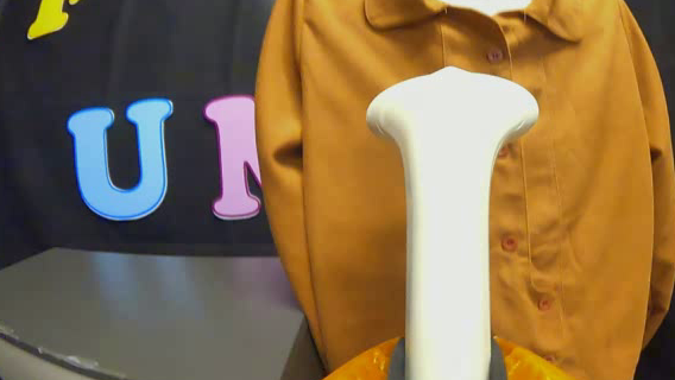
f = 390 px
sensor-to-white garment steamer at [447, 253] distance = 0.128 meters
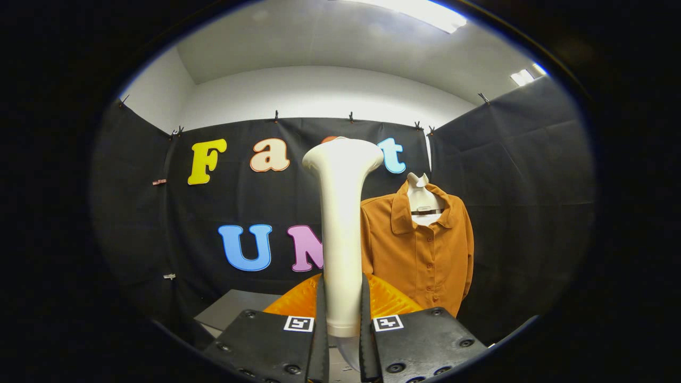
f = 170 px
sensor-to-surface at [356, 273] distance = 0.117 meters
